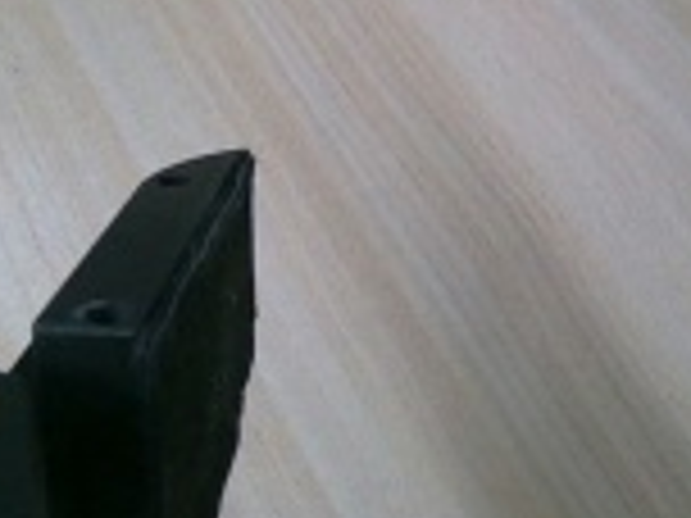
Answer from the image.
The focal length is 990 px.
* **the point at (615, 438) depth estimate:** 16 cm
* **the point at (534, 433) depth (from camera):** 16 cm
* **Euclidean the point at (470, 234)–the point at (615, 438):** 4 cm
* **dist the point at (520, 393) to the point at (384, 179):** 4 cm
